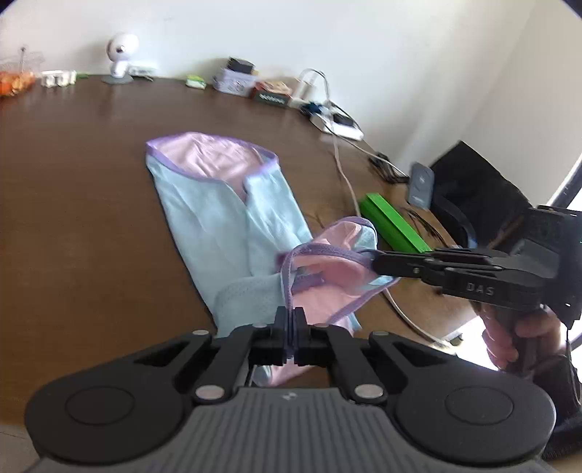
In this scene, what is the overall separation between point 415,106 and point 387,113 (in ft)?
0.50

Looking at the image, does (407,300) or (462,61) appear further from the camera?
(462,61)

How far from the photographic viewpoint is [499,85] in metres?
0.90

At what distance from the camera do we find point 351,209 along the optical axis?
0.43 meters

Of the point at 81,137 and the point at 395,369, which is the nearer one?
the point at 395,369

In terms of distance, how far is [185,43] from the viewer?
0.55 metres

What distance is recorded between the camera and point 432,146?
115.8cm

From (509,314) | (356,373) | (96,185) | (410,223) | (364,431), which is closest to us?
(364,431)

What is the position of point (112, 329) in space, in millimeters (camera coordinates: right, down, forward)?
(-137, 63, 168)

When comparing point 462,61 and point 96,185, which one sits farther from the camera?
point 462,61

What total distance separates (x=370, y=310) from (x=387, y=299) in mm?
38

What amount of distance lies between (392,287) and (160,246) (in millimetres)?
282

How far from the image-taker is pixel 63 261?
180 millimetres

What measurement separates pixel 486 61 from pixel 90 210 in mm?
1528

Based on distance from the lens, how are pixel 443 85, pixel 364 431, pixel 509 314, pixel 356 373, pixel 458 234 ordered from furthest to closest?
pixel 443 85 → pixel 458 234 → pixel 509 314 → pixel 356 373 → pixel 364 431

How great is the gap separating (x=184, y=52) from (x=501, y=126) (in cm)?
138.6

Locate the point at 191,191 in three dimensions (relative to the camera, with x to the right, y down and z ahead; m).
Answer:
(-0.117, -0.065, 0.300)

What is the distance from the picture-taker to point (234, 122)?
504mm

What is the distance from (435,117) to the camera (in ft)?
3.35

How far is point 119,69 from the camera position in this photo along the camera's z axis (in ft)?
1.51

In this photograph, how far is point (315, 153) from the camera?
54.3 centimetres

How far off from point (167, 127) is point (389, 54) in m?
0.81

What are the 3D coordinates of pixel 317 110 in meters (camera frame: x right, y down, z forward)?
(0.072, -0.389, 0.713)
